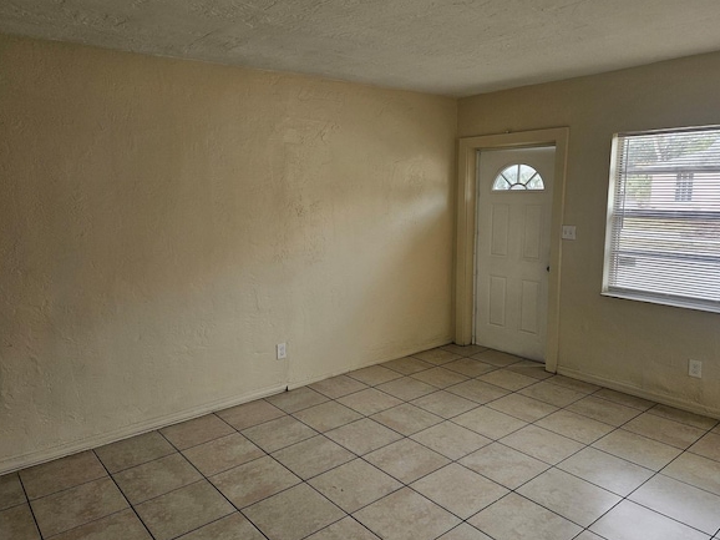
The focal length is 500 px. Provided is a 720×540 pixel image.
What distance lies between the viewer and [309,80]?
12.3ft

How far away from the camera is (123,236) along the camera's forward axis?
10.0 feet

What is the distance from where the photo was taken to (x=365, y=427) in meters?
3.31

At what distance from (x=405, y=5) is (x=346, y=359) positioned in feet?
9.28

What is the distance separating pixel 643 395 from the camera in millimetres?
3692

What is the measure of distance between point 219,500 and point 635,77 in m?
3.77

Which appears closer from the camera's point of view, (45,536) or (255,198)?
(45,536)

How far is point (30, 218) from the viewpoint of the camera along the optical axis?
8.97 ft

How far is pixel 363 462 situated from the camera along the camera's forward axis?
2.87 metres

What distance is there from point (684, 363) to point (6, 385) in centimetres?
422

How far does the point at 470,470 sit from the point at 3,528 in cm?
230

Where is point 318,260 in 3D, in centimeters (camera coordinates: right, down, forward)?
(-33, -8, 398)

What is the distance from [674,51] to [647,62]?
281 millimetres

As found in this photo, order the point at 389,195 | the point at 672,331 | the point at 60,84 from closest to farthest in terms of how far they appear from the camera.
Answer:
the point at 60,84, the point at 672,331, the point at 389,195

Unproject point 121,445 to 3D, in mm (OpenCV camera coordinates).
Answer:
(-1456, 1071, 3076)

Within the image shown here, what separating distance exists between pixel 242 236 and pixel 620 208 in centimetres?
280

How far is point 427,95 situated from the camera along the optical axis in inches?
177

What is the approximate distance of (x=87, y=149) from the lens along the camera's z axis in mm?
2881

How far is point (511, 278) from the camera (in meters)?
4.63

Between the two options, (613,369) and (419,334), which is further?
(419,334)

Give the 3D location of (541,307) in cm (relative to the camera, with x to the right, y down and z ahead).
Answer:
(160, 33, 441)

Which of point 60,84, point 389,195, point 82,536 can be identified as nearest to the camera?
point 82,536

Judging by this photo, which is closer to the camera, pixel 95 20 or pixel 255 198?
pixel 95 20
